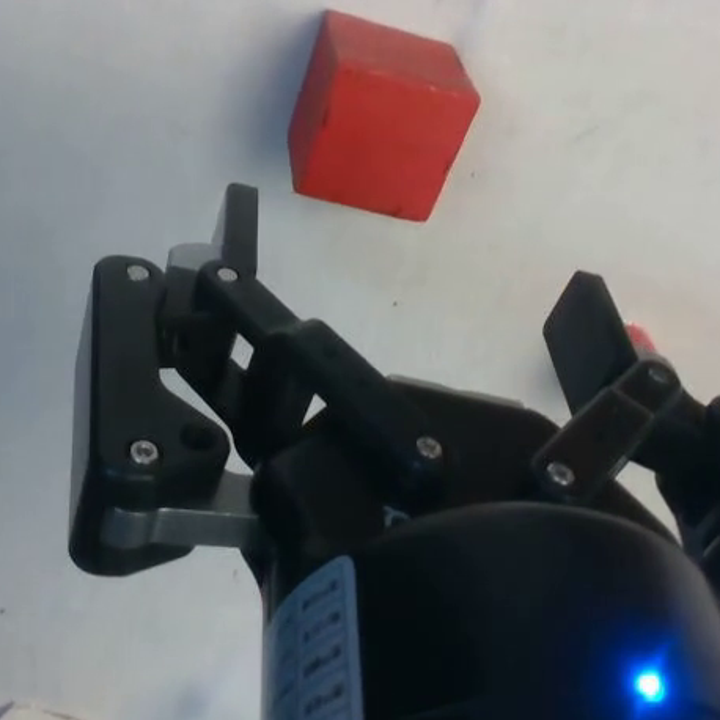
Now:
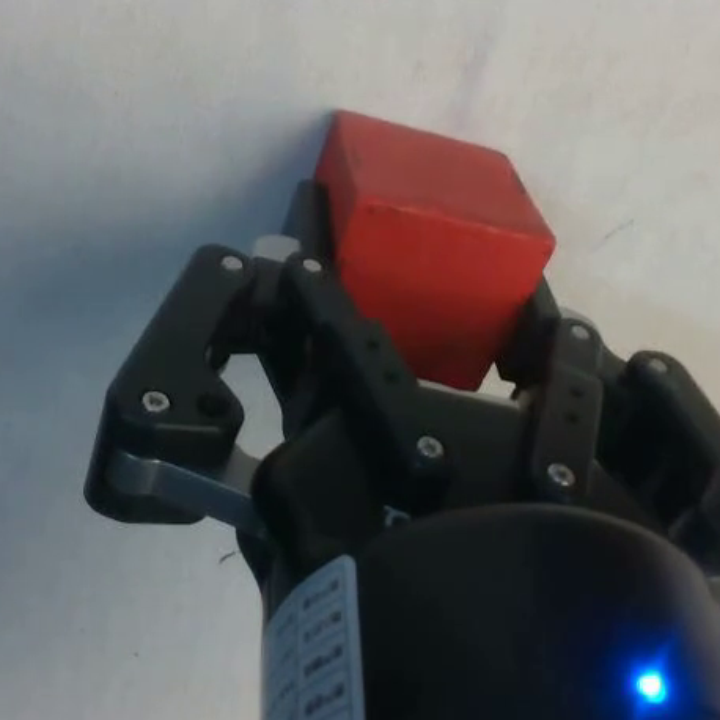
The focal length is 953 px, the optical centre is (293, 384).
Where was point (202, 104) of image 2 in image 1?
[278, 20]
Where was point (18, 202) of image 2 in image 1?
[139, 91]
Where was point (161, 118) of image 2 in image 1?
[247, 30]
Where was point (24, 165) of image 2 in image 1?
[146, 63]
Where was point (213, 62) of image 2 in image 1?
out of view
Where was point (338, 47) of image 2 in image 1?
out of view
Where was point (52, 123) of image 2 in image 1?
[169, 31]
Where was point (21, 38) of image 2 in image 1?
out of view
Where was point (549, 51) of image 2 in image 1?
out of view
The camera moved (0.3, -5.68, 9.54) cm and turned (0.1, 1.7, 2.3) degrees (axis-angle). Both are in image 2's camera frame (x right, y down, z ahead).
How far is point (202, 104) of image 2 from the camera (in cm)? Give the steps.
Same point in image 1: (278, 20)
Lens distortion: small
Without the rotation = (278, 20) rotated by (-0.1, -1.7, -2.3) degrees = (235, 23)
Disparity in y = 23 - 104 = -81 px
Pixels from centre = 23 - 384 = -361 px
Depth = (focal length × move down - pixels from centre × move ahead) / disparity = (953 × (-5.68) - (-361) × 9.54) / (-81) = (-5413.04 - (-3443.94)) / (-81) = -1969.1 / (-81) = 24.3 cm
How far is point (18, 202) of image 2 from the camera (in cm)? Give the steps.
Same point in image 1: (139, 91)
Lens distortion: small
Without the rotation = (139, 91) rotated by (-0.1, -1.7, -2.3) degrees = (98, 98)
Disparity in y = 98 - 202 = -104 px
Pixels from centre = 98 - 384 = -286 px
Depth = (focal length × move down - pixels from centre × move ahead) / disparity = (953 × (-5.68) - (-286) × 9.54) / (-104) = (-5413.04 - (-2728.44)) / (-104) = -2684.6 / (-104) = 25.8 cm
